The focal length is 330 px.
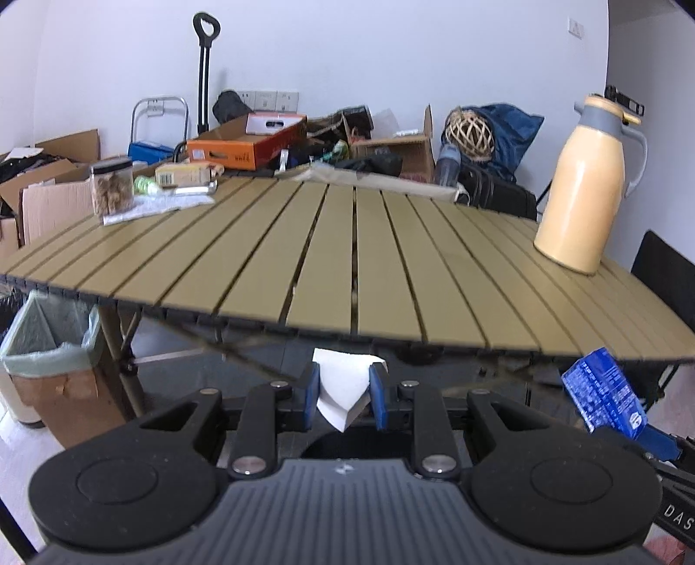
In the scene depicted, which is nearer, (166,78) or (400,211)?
(400,211)

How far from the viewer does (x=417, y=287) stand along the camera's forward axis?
0.34m

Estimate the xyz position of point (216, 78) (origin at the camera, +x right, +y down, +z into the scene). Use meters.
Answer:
(-0.531, -0.867, 1.043)

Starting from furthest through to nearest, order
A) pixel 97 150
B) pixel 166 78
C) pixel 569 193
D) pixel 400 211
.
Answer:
pixel 97 150, pixel 166 78, pixel 400 211, pixel 569 193

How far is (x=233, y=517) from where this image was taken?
0.04m

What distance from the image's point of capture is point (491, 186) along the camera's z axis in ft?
2.35

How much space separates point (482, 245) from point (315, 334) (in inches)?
14.26

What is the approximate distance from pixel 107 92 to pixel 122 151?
0.33 meters

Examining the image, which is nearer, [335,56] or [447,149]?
[447,149]

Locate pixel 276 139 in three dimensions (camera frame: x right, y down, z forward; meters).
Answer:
(-0.189, -0.413, 0.810)

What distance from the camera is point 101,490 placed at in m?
0.04

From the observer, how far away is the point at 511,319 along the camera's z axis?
30.9 centimetres

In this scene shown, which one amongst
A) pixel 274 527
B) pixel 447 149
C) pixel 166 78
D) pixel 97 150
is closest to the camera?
pixel 274 527

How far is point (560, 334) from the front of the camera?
29.7 centimetres

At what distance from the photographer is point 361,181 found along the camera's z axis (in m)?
0.77

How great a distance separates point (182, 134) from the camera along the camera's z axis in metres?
1.13

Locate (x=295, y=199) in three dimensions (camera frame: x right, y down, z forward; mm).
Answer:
(-96, -173, 596)

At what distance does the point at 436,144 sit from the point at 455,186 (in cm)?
45.1

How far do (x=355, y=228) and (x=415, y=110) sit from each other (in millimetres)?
928

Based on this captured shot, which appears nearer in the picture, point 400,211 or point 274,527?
point 274,527

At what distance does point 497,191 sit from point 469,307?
0.56 meters

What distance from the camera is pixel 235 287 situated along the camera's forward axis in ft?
1.00

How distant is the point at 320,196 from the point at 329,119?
0.62 meters
